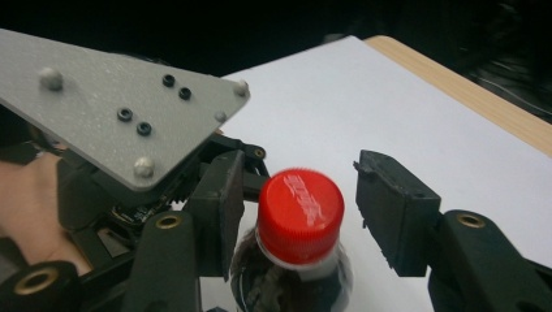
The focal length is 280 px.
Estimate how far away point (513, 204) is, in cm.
32.0
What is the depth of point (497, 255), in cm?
6.8
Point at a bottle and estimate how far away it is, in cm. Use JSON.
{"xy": [290, 268], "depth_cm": 9.2}
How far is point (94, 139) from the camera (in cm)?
6.8
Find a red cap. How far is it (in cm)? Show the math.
Location: (301, 198)
Endpoints: (300, 169), (300, 264)
Size in pixels = 264 - 169 = 95 px
Actual size: about 2.9 cm
Depth = focal length * actual size / size in pixels = 280 * 2.9 / 95 = 8.5 cm
